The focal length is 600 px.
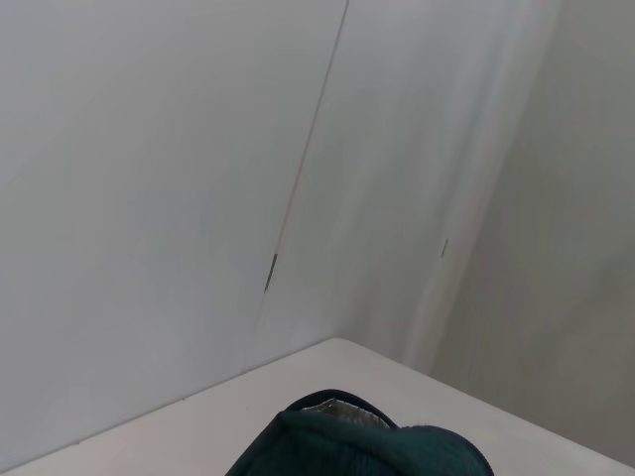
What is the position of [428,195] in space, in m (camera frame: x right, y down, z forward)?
(0.213, -0.082, 1.096)

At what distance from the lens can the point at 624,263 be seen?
1609mm

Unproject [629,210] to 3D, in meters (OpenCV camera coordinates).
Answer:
(0.832, -0.079, 1.595)

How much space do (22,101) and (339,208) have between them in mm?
477

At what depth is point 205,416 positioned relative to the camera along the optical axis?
1.941ft

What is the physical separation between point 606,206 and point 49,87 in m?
1.566

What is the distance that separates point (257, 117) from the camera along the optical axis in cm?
54.2

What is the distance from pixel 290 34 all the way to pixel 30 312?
318 mm

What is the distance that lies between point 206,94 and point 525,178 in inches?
53.98

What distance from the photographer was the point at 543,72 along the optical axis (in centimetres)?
162.6

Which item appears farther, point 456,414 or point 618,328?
point 618,328

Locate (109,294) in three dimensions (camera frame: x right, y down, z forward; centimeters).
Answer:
(-15.1, 4.0, 45.5)

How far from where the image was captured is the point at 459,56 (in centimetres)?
96.8

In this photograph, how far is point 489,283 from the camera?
1723mm

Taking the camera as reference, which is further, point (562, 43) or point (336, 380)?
point (562, 43)

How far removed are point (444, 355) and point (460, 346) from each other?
5.7 centimetres

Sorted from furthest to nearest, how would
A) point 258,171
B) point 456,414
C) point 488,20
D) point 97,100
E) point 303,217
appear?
point 488,20, point 456,414, point 303,217, point 258,171, point 97,100

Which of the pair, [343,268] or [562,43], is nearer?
[343,268]

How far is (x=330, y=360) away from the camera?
836 millimetres

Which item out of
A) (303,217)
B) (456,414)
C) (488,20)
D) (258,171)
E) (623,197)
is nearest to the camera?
(258,171)

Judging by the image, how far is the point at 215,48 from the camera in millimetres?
462

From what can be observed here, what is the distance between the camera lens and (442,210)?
122.2 centimetres

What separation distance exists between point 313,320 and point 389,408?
0.160m
